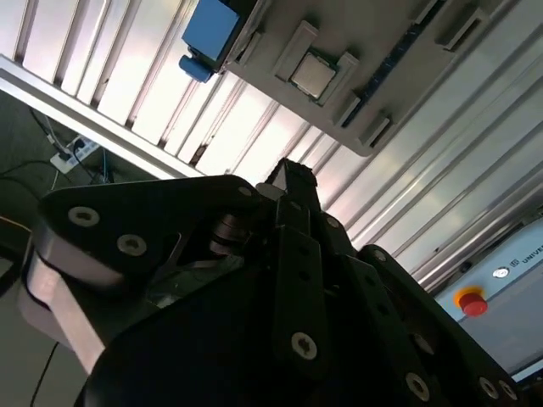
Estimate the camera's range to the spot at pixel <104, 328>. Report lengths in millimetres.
66
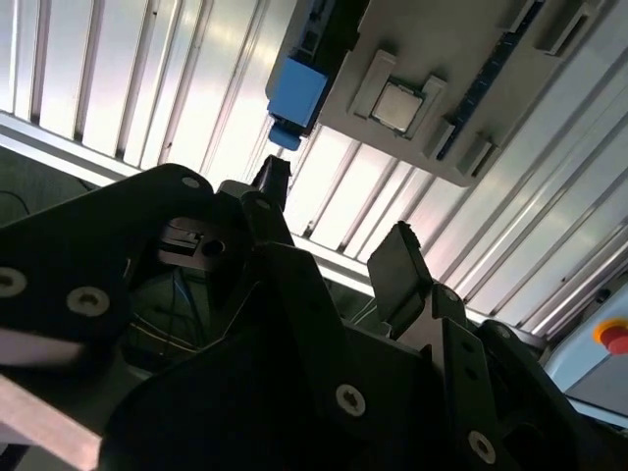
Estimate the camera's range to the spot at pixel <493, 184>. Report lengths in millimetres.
374
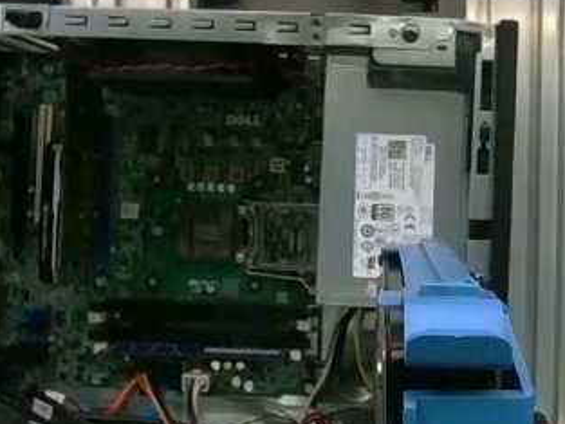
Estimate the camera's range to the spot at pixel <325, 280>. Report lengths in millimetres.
391
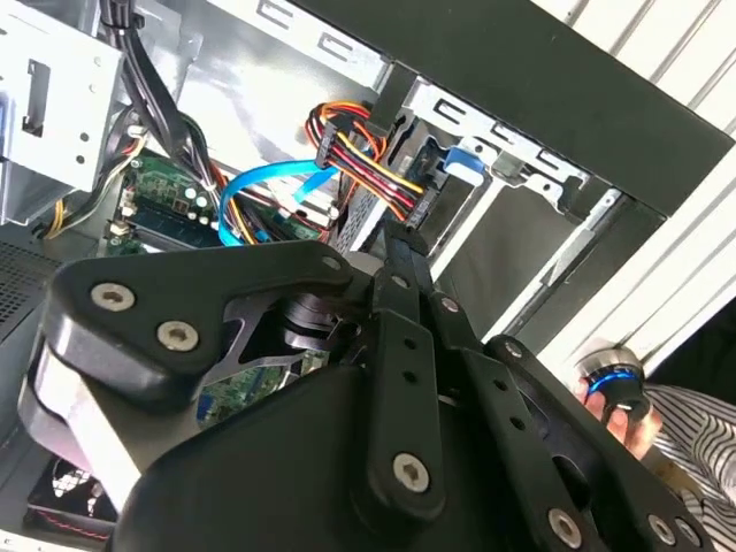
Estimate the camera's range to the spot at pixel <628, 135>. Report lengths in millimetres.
169
